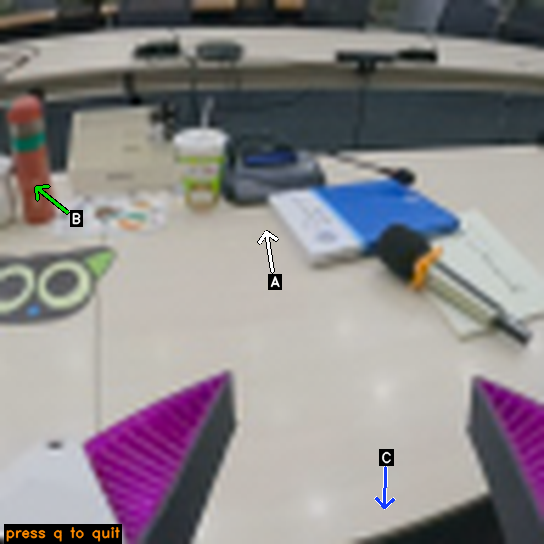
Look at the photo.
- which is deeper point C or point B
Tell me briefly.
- It's point B.
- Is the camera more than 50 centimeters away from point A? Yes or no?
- Yes
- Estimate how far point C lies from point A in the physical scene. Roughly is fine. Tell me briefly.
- roughly 51 centimeters
